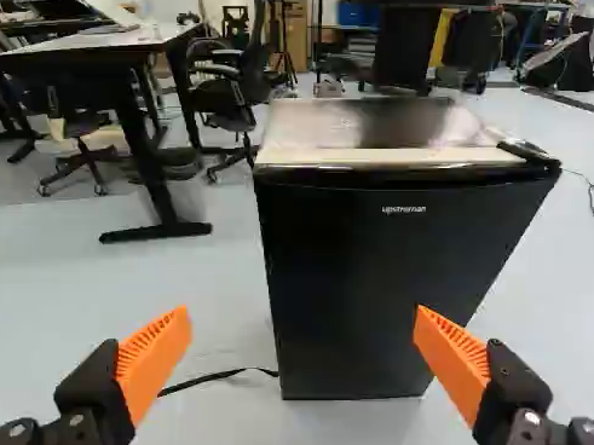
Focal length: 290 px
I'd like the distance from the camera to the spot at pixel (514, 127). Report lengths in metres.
3.009m
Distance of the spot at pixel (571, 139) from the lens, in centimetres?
275.2cm
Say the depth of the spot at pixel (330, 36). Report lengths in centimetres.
440.0cm
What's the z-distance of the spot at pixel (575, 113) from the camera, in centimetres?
339.2cm
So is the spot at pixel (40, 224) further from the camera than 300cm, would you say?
No
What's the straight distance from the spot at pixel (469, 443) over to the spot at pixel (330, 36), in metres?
4.924m
